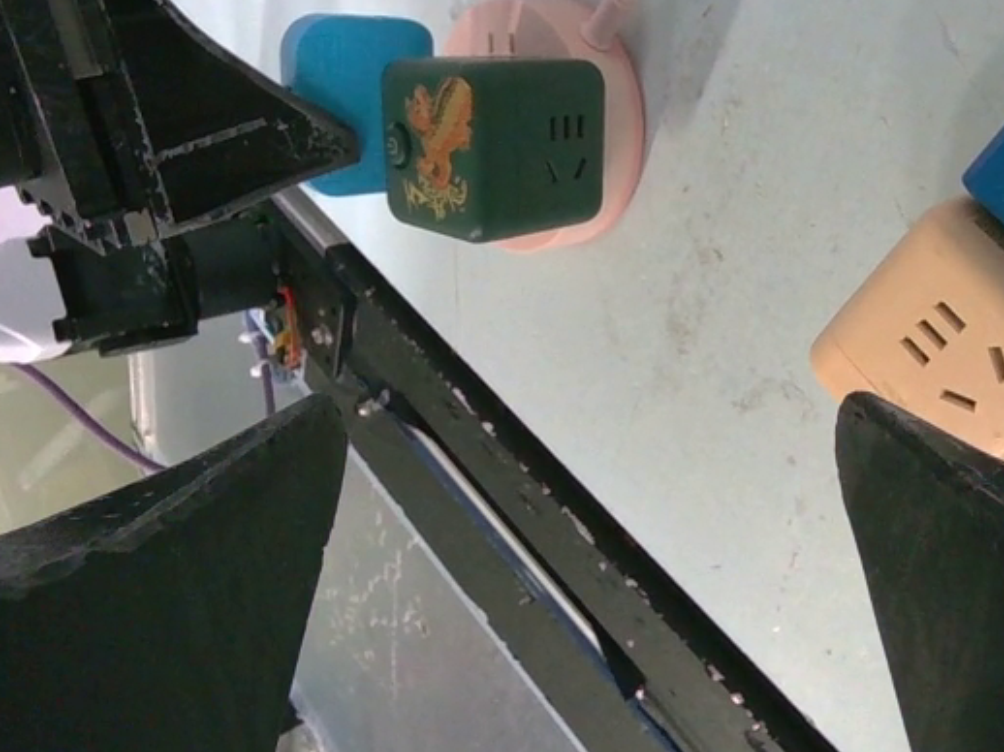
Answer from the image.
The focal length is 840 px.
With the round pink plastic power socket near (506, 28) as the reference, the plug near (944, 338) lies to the right in the picture.
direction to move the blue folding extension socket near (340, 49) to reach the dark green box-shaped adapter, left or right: right
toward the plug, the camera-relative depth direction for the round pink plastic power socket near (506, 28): closer
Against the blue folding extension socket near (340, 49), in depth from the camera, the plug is closer.
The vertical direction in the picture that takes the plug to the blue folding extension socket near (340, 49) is up.
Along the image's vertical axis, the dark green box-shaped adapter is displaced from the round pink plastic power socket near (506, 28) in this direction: down.
